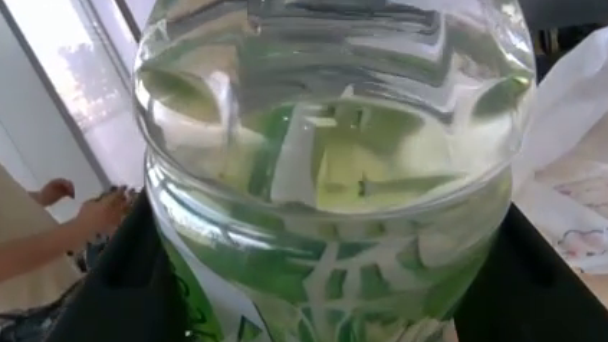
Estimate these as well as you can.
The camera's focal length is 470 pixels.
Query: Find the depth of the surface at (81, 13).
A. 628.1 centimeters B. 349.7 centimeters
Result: B
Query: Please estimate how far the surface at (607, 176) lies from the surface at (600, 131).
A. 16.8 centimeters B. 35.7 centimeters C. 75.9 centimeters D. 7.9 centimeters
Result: D
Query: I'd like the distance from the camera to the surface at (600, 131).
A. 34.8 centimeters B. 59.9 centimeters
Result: B
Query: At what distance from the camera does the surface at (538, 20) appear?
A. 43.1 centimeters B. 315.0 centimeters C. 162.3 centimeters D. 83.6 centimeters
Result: D
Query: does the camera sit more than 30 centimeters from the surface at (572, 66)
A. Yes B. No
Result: A
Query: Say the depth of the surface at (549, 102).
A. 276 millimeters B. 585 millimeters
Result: B
